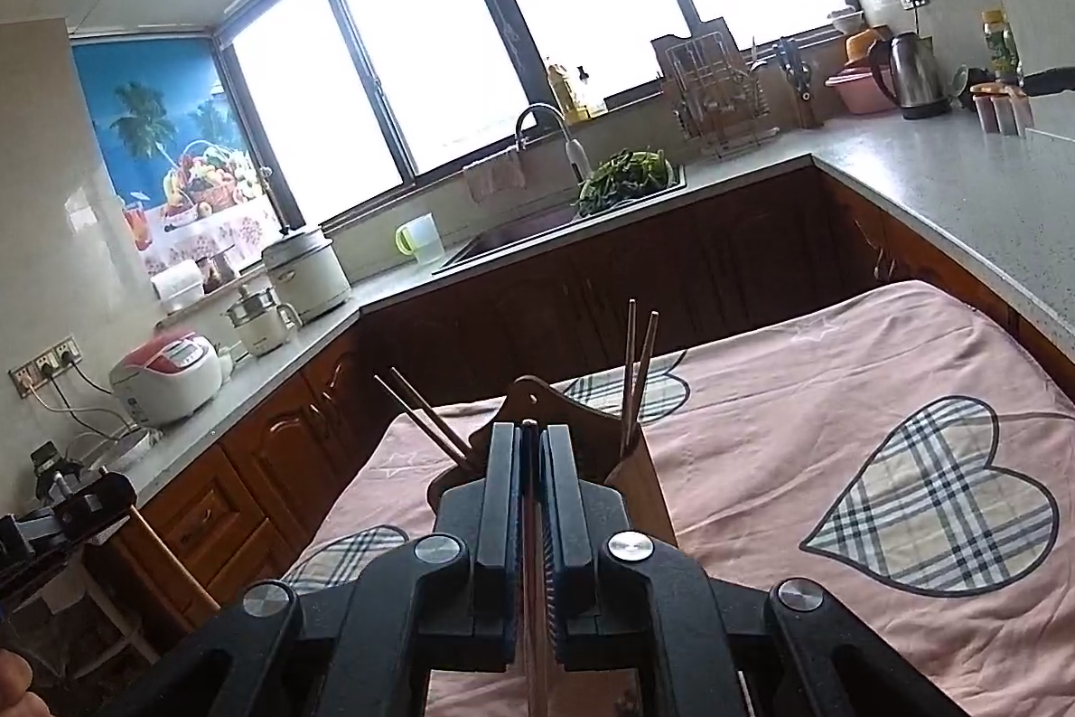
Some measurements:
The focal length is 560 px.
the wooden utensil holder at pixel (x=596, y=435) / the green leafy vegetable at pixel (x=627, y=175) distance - 136.7 cm.
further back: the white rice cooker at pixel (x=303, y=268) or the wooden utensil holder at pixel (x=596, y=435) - The white rice cooker.
